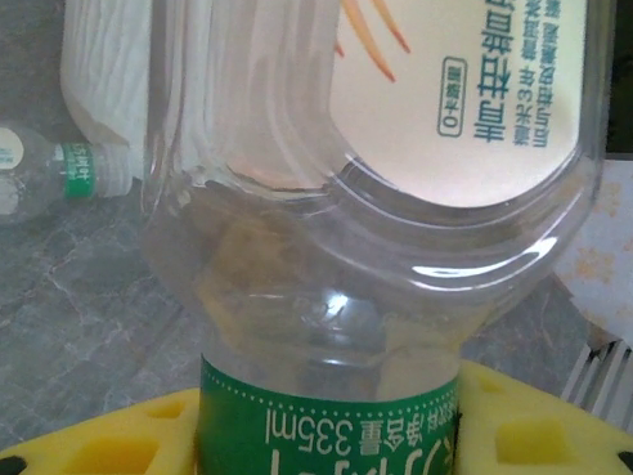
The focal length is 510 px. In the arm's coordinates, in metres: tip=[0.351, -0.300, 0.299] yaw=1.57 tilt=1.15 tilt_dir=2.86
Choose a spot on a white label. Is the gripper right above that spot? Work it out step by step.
White label: pixel (458, 97)
Going straight down, the gripper lands at: (316, 395)
Error right in the picture ≈ -0.010 m (measured parallel to the ground, though from here the point appears right of the landing spot)
Error up in the picture ≈ 0.023 m
Picture right, in the arm's axes = (cos(yaw), sin(yaw)) = (cos(1.57), sin(1.57)) = (0.001, 1.000)
Picture up, in the arm's axes = (-sin(yaw), cos(yaw)) = (-1.000, 0.001)
Move = error right × picture right + error up × picture up = -0.010 × (0.001, 1.000) + 0.023 × (-1.000, 0.001) = (-0.023, -0.010) m
New position = tip + move = (0.351, -0.300) + (-0.023, -0.010) = (0.328, -0.310) m
Length of the move = √((-0.023)² + (-0.010)²) = 0.025 m
Lined up (within 0.02 m)? 0.025 ≥ 0.02, so no
